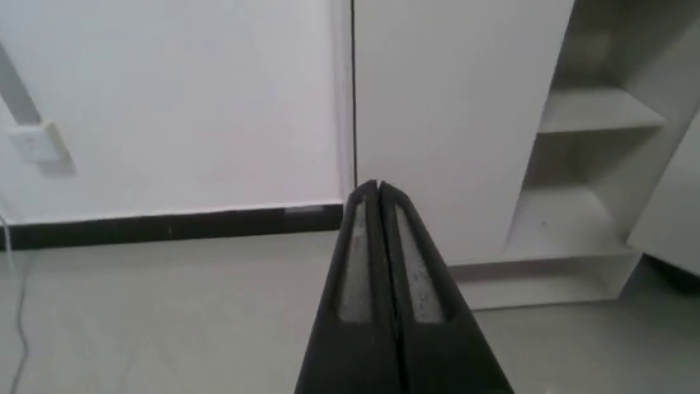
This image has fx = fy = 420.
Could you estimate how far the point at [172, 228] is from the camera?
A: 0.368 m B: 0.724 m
B
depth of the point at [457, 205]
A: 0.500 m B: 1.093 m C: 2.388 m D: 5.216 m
A
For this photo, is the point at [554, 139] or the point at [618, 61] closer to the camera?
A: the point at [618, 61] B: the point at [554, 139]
A
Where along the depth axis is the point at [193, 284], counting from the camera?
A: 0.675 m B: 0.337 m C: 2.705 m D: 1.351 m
A
